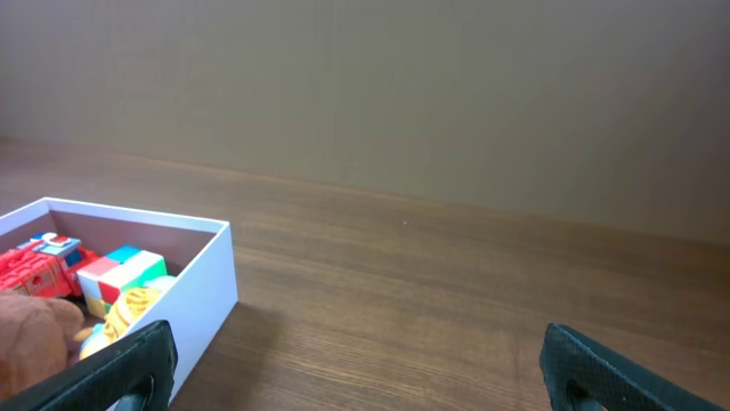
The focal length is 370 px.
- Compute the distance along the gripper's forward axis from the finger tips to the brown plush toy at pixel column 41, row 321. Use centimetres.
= 11.0
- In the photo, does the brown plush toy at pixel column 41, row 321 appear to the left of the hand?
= yes
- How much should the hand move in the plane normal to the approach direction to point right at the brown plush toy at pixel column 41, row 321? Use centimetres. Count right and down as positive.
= (-20.7, 9.6)
